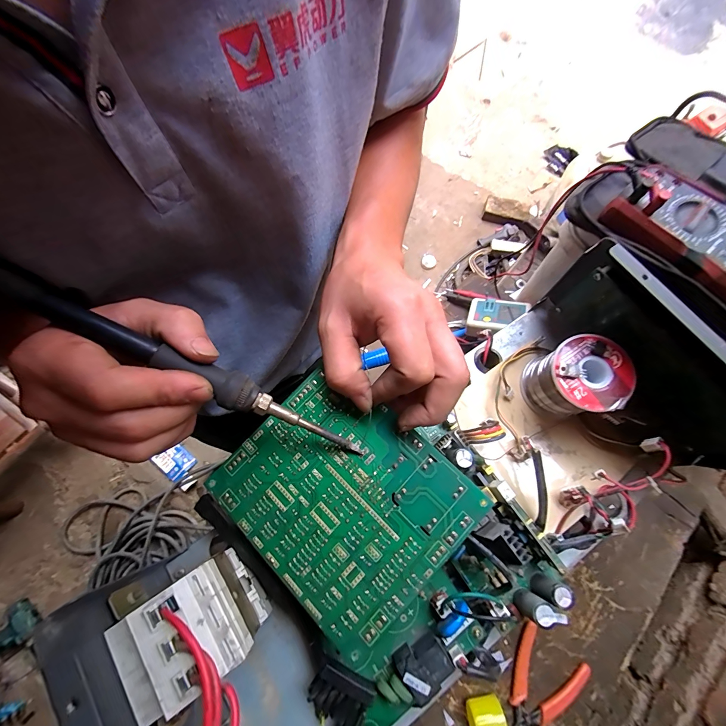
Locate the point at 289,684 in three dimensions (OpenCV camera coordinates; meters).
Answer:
(-0.053, 0.231, 0.240)

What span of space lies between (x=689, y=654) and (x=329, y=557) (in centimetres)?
61.8

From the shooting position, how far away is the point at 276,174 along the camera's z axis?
7.93 inches

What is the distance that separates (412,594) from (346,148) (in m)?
0.289

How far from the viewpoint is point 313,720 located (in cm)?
23.5

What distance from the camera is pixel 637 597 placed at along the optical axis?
0.399m

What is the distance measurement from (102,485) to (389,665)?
107.8cm

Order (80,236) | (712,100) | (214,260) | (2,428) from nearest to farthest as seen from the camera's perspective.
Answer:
(80,236)
(214,260)
(2,428)
(712,100)

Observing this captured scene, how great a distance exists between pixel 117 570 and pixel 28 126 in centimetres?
108.5

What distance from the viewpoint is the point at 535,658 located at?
1.256ft

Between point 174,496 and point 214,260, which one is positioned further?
point 174,496

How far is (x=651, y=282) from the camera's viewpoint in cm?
20.8

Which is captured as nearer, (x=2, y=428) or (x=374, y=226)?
(x=374, y=226)

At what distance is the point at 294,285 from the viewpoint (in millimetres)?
275

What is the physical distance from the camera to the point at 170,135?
170mm

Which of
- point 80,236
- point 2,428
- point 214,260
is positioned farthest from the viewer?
point 2,428

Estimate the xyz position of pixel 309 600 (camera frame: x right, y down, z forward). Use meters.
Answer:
(-0.032, 0.141, 0.199)

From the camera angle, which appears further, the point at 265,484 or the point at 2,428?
the point at 2,428

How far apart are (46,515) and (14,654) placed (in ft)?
0.969

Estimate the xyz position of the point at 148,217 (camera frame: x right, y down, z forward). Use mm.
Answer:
(-126, -85, 196)

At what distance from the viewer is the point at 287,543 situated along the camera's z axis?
0.686 ft

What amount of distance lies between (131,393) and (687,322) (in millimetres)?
305

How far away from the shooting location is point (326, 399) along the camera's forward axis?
0.749 ft
